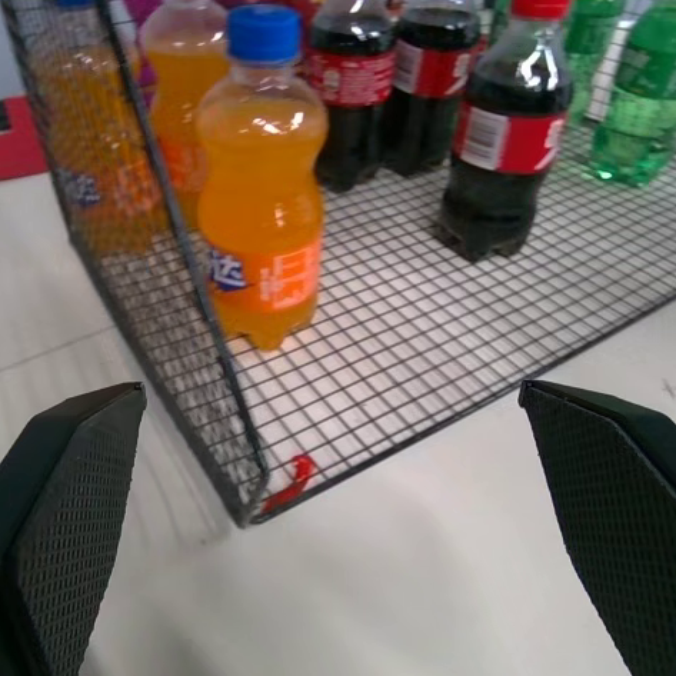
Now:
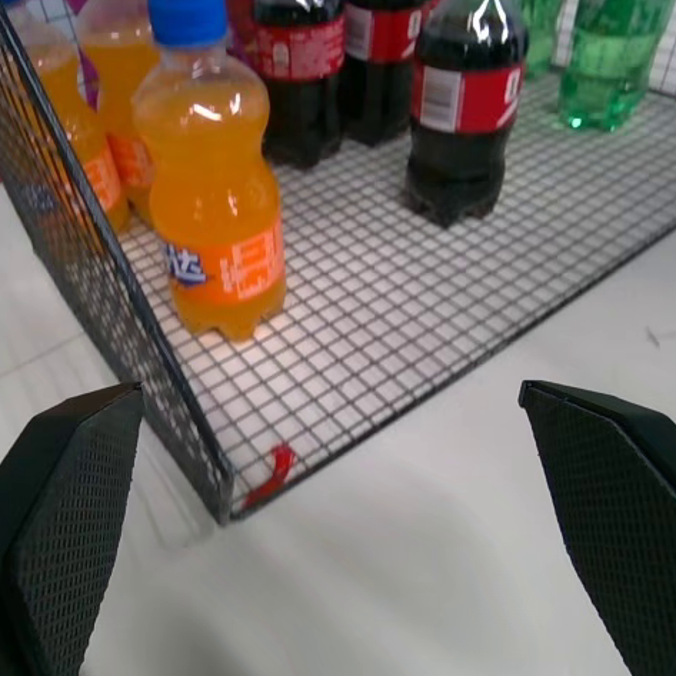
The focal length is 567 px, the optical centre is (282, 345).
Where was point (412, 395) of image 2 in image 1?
[433, 419]
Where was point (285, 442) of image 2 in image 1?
[306, 452]
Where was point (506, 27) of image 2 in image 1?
[555, 77]
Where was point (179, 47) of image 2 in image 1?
[250, 63]
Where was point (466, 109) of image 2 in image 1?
[508, 150]
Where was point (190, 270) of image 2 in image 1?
[231, 276]
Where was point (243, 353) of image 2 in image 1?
[269, 362]
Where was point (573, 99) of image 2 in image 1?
[605, 152]
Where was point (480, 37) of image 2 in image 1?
[529, 84]
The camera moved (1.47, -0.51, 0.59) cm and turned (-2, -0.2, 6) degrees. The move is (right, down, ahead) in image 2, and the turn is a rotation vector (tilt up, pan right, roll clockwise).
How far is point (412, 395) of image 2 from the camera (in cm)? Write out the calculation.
Match in image 1: (433, 419)
Lens distortion: small
With the camera's turn undone = (433, 419) rotated by (2, 0.2, -6) degrees = (440, 383)
Disparity in x = 440 - 412 = 28 px
Pixels from centre = 440 - 282 = 158 px
Depth = (focal length * move right - pixels from centre * move ahead) / disparity = (567 * 1.47 - 158 * 0.59) / 28 = (833.49 - 93.22) / 28 = 740.27 / 28 = 26.4 cm
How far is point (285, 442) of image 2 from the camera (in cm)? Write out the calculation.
Match in image 1: (306, 452)
Lens distortion: small
With the camera's turn undone = (306, 452) rotated by (2, 0.2, -6) degrees = (318, 429)
Disparity in x = 318 - 285 = 33 px
Pixels from centre = 318 - 282 = 36 px
Depth = (focal length * move right - pixels from centre * move ahead) / disparity = (567 * 1.47 - 36 * 0.59) / 33 = (833.49 - 21.24) / 33 = 812.25 / 33 = 24.6 cm
